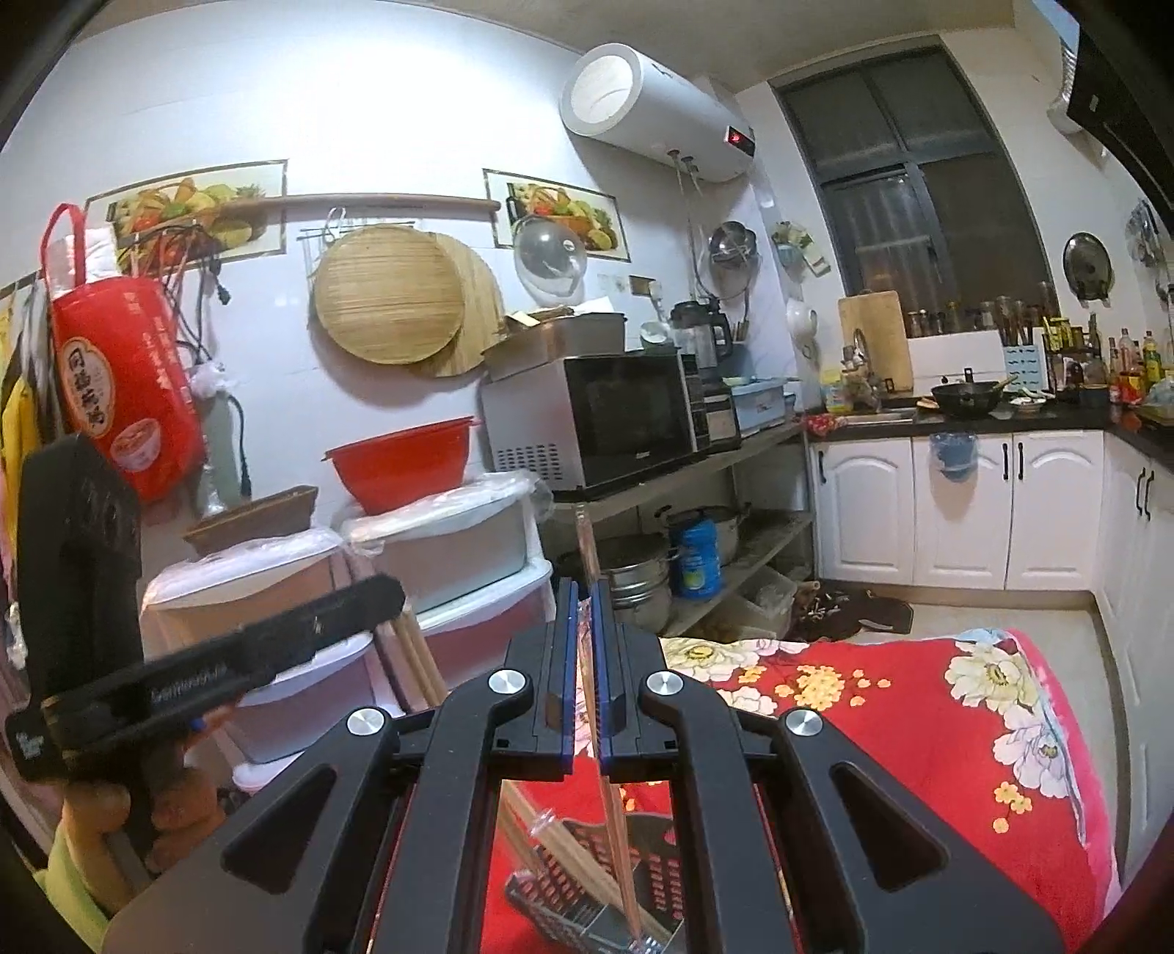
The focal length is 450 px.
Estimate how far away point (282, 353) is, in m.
0.79
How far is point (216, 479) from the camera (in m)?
0.66
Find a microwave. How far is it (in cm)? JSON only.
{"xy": [593, 425], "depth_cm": 88.9}
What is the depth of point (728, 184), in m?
1.71
